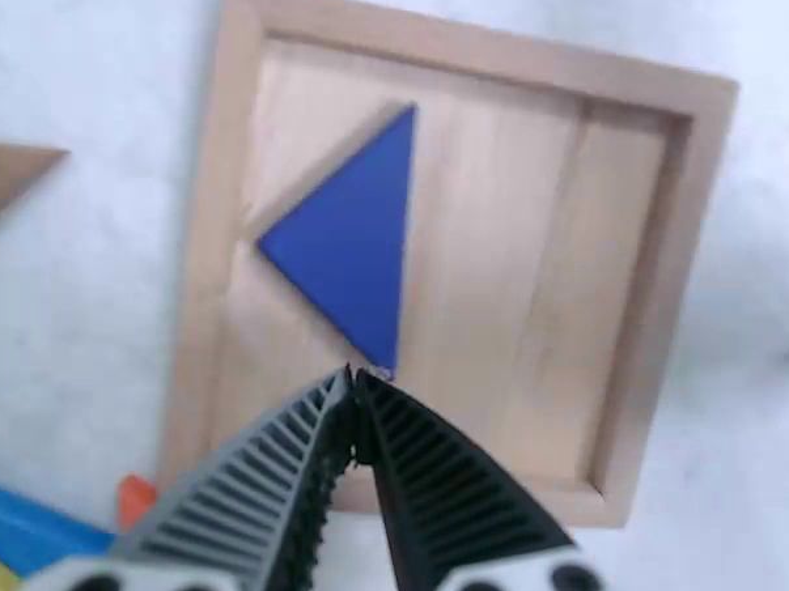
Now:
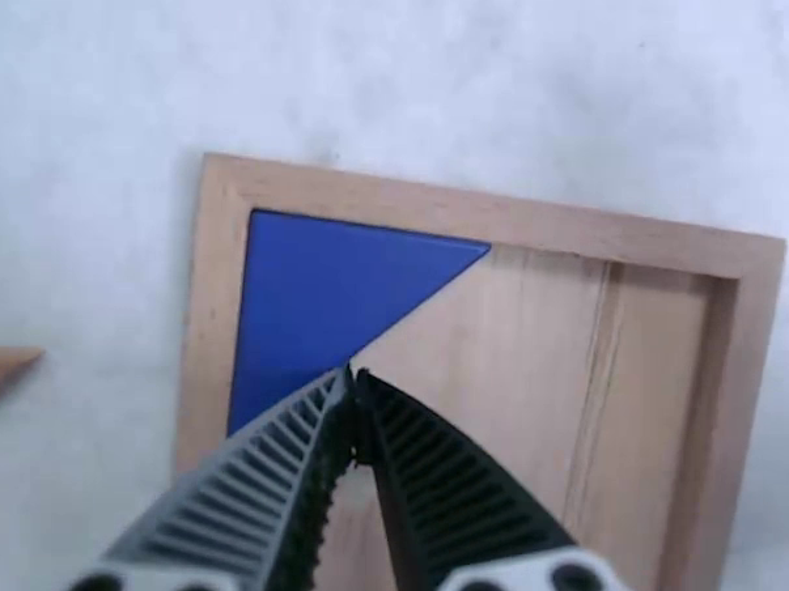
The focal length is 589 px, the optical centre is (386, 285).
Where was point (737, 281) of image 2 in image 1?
[692, 118]
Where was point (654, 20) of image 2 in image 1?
out of view
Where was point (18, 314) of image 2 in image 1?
[55, 118]
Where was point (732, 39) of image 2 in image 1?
out of view
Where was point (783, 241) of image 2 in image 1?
[738, 82]
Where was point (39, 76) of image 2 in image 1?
out of view
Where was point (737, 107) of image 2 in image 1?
out of view
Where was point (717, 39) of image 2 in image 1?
out of view
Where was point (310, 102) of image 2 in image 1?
out of view
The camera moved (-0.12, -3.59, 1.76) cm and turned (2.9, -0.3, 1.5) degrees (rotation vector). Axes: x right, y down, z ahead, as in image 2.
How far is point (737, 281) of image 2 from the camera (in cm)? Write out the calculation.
Match in image 1: (692, 118)
Lens distortion: small
Corrected for the turn = (692, 118) rotated by (-2.9, 0.3, -1.5) degrees = (688, 142)
Disparity in y = 142 - 281 = -139 px
Pixels from centre = 142 - 285 = -143 px
Depth = (focal length * move down - pixels from centre * move ahead) / disparity = (589 * (-3.59) - (-143) * 1.76) / (-139) = (-2114.51 - (-251.68)) / (-139) = -1862.83 / (-139) = 13.4 cm
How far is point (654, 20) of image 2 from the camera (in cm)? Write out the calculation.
Match in image 1: out of view, so can't triangulate
Depth: about 12.9 cm
